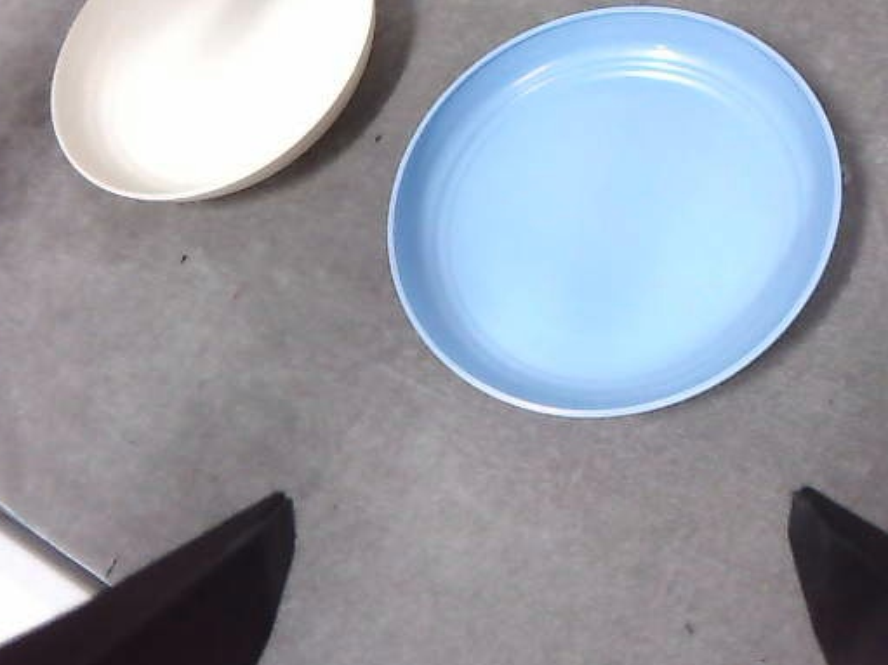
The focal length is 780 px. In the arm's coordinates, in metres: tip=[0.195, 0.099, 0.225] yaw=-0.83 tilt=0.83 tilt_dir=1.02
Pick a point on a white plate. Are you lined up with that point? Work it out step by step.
White plate: at (216, 54)
Spot straight below the gripper: (692, 612)
Offset right in the picture ≈ -0.246 m
Offset up in the picture ≈ 0.303 m
Picture right, in the arm's axes = (cos(yaw), sin(yaw)) = (cos(-0.83), sin(-0.83)) = (0.675, -0.738)
Picture up, in the arm's axes = (-sin(yaw), cos(yaw)) = (0.738, 0.675)
Move = offset right × picture right + offset up × picture up = -0.246 × (0.675, -0.738) + 0.303 × (0.738, 0.675) = (0.058, 0.386) m
New position = tip + move = (0.195, 0.099) + (0.058, 0.386) = (0.253, 0.485) m
Distance to move = √(0.058² + 0.386²) = 0.390 m
Lined up (within 0.02 m)? 0.390 ≥ 0.02, so no
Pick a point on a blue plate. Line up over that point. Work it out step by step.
Blue plate: at (614, 207)
Spot straight below the gripper: (692, 612)
Offset right in the picture ≈ -0.021 m
Offset up in the picture ≈ 0.175 m
Picture right, in the arm's axes = (cos(yaw), sin(yaw)) = (cos(-0.83), sin(-0.83)) = (0.675, -0.738)
Picture up, in the arm's axes = (-sin(yaw), cos(yaw)) = (0.738, 0.675)
Move = offset right × picture right + offset up × picture up = -0.021 × (0.675, -0.738) + 0.175 × (0.738, 0.675) = (0.115, 0.134) m
New position = tip + move = (0.195, 0.099) + (0.115, 0.134) = (0.310, 0.233) m
Distance to move = √(0.115² + 0.134²) = 0.177 m
Lined up before moving (within 0.02 m)? 0.177 ≥ 0.02, so no
